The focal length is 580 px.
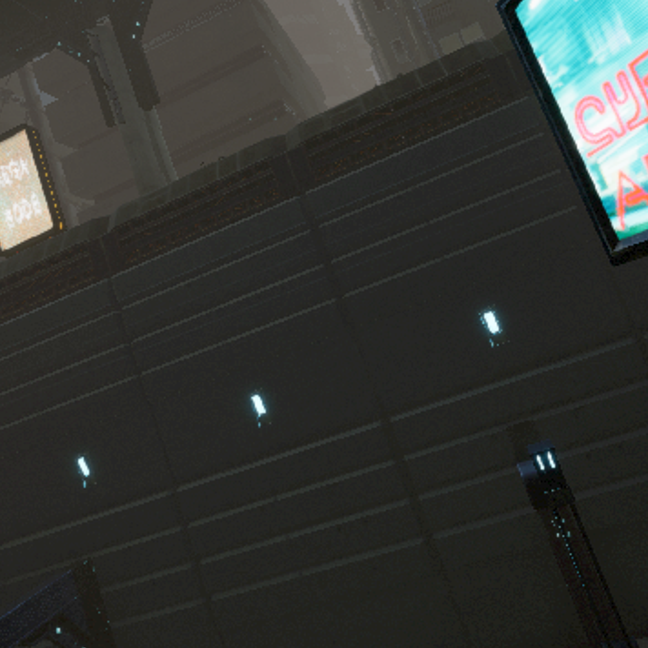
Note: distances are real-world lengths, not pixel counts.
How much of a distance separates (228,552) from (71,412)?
5.75m

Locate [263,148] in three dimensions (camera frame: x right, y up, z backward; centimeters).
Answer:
(-171, 492, -1570)

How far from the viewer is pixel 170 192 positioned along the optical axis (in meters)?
16.4

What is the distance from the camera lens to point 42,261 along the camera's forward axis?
56.4 ft

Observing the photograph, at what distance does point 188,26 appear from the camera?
92.0 ft

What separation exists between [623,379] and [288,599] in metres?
9.51

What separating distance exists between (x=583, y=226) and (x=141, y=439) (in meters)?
12.5

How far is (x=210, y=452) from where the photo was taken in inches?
620

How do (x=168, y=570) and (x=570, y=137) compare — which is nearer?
(x=570, y=137)

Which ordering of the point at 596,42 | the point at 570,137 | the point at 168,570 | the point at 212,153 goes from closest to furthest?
the point at 596,42 < the point at 570,137 < the point at 168,570 < the point at 212,153

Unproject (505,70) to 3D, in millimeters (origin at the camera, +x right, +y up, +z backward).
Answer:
(4420, 6251, -13728)

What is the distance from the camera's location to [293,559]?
15088mm

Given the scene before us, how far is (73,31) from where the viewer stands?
66.3ft

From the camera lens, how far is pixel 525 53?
2911 mm

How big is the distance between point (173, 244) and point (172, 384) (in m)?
3.86

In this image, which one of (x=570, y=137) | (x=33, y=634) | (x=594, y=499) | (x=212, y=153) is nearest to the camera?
(x=570, y=137)

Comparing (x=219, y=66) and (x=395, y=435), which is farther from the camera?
(x=219, y=66)

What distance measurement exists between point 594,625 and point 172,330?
38.8 ft

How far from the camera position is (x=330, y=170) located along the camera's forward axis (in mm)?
14941

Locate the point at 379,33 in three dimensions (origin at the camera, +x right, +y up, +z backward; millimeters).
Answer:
(2789, 14776, -28122)

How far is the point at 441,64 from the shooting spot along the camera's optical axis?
14504mm

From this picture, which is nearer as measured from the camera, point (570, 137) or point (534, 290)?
point (570, 137)

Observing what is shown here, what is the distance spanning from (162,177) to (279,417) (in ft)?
31.8
